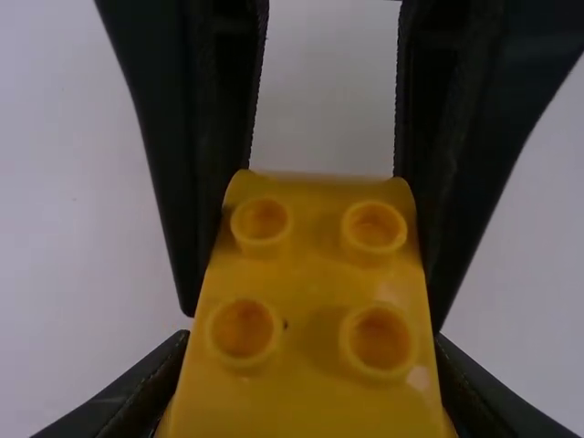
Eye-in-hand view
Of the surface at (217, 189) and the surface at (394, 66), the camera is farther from the surface at (394, 66).
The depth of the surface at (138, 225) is 4.9 in.
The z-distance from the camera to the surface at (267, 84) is 6.4 in.
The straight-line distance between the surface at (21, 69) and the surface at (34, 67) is 0.2 in.
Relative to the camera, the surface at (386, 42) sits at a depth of 7.0 in.
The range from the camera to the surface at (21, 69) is 6.8 in.
